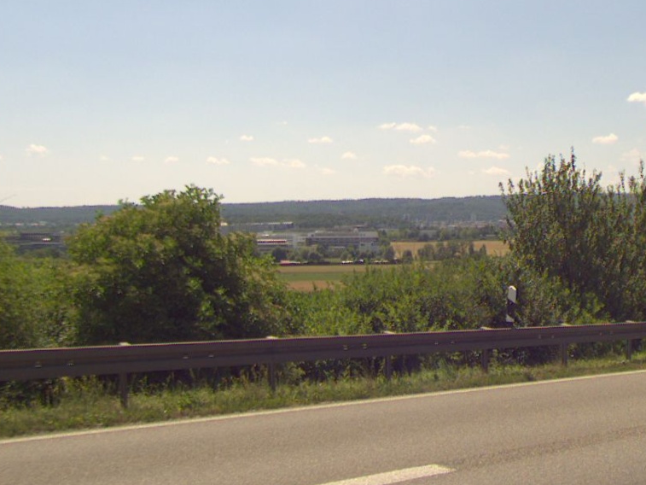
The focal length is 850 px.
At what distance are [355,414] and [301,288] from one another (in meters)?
7.96

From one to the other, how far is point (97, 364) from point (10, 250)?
5.33 m

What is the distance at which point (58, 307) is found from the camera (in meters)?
13.4

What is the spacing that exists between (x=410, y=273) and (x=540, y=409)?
784 centimetres

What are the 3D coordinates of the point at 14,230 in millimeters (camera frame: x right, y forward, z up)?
(-4921, 14328, 169)

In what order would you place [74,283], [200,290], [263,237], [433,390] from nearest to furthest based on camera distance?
[433,390] < [74,283] < [200,290] < [263,237]

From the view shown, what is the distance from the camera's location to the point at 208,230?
568 inches

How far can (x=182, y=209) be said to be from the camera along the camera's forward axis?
541 inches

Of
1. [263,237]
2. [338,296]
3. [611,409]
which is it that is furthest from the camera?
[338,296]

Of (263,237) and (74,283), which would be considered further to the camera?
(263,237)

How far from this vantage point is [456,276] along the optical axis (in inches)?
778

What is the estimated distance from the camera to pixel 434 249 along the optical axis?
18.9 m

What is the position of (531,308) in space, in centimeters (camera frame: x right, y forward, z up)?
(478, 1890, -145)

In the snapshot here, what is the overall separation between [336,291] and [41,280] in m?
6.57

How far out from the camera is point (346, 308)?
1712 centimetres

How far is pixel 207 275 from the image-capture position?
45.2 feet

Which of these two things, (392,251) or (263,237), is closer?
(263,237)

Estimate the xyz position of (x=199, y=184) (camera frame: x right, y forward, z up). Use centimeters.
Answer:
(-202, 1446, 91)

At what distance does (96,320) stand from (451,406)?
5.38 metres

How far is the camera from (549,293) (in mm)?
19829

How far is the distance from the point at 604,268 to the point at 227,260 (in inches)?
419

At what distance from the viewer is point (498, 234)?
23314 mm

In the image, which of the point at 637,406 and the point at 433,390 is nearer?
the point at 637,406
